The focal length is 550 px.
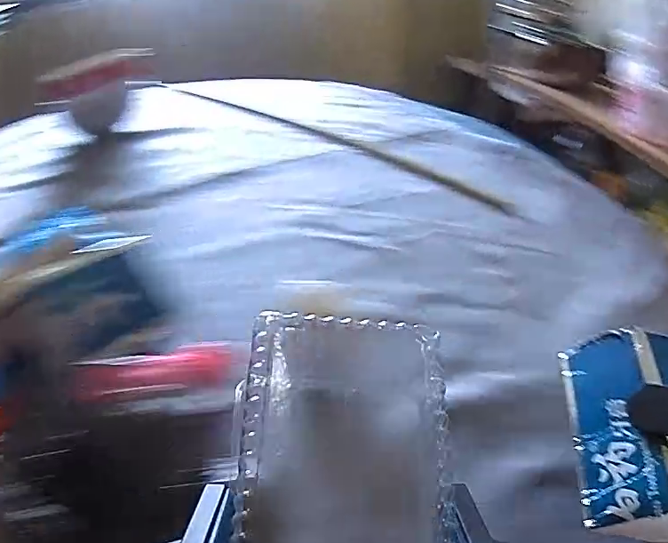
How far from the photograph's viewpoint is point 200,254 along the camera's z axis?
38.0 cm

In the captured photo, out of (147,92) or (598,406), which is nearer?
(598,406)

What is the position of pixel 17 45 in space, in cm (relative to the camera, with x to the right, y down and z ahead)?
(-91.9, -70.9, 132.7)

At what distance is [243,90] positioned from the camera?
0.75 meters

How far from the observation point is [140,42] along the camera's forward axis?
1.43 meters

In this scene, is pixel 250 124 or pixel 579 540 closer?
pixel 579 540

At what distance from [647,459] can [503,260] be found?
226 millimetres

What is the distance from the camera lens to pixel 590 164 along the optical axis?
41.89 inches

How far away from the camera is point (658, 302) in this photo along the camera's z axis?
335 mm

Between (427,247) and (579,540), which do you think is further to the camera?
(427,247)

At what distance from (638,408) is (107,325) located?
231 millimetres

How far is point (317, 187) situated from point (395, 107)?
270mm

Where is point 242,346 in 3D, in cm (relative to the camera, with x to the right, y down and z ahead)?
(-5.1, 4.1, 30.0)

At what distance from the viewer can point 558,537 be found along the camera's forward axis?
0.20 m

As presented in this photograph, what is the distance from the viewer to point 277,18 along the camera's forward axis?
1486 mm

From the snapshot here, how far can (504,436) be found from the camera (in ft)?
0.81

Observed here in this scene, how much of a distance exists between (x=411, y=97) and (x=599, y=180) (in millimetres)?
875
